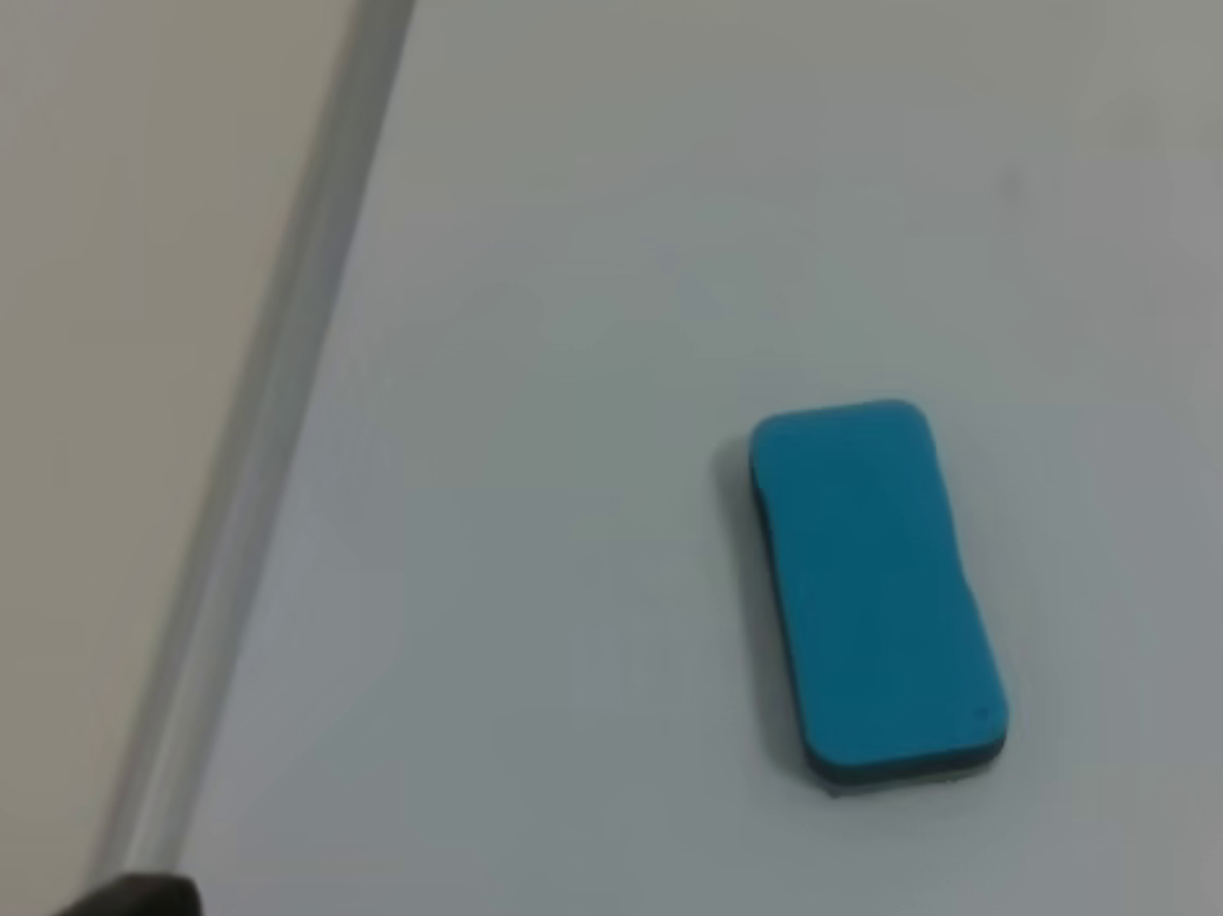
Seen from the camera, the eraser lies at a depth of 14.7in.
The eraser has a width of 1.8in.
